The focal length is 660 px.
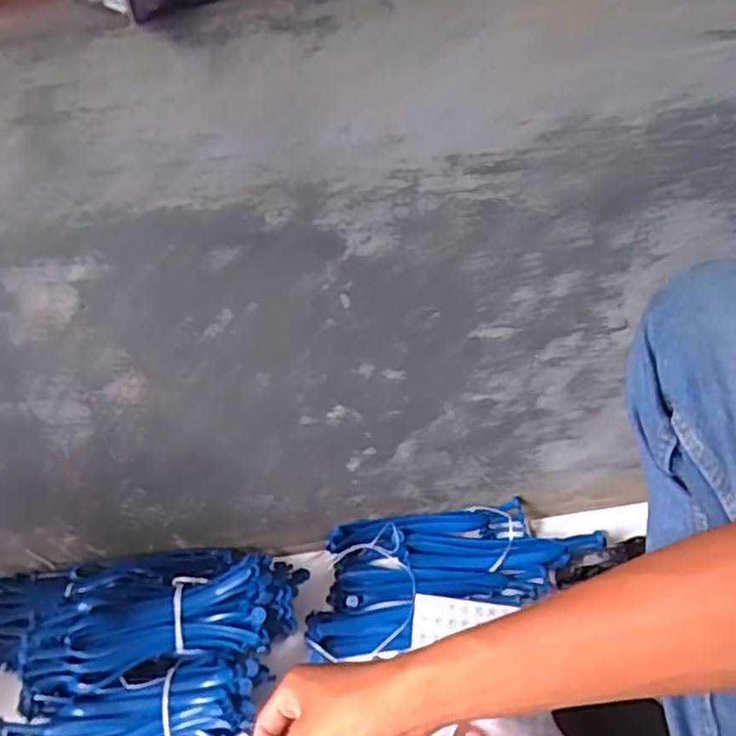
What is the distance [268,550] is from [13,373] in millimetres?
318

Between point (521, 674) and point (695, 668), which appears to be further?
point (521, 674)

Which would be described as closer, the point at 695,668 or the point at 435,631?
the point at 695,668

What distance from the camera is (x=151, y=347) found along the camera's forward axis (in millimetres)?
486

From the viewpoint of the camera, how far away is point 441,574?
64.1cm

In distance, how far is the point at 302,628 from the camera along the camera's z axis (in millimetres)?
639

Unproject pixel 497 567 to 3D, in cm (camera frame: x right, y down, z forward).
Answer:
(12.3, 19.0, 64.4)

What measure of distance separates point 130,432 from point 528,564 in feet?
1.270

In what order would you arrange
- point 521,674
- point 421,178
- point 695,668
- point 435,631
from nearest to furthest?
point 695,668
point 521,674
point 421,178
point 435,631

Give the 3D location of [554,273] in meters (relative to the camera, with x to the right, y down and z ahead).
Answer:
(0.136, -0.069, 0.489)

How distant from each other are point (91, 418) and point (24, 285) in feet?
0.439

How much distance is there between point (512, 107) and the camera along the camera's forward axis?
39.3cm

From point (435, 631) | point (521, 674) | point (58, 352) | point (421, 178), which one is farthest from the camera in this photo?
point (435, 631)

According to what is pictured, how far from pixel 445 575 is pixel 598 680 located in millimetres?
290

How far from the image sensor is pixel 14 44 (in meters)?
0.338

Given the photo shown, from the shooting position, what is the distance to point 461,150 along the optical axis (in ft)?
1.339

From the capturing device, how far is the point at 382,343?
0.516 metres

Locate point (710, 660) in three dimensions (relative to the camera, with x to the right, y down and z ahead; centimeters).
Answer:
(16.4, 14.0, 32.8)

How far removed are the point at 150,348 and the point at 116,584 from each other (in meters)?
0.270

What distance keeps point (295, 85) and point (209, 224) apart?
0.106 meters

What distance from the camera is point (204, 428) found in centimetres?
55.5

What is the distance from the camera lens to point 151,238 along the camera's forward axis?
1.388 feet

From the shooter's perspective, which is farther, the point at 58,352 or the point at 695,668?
the point at 58,352
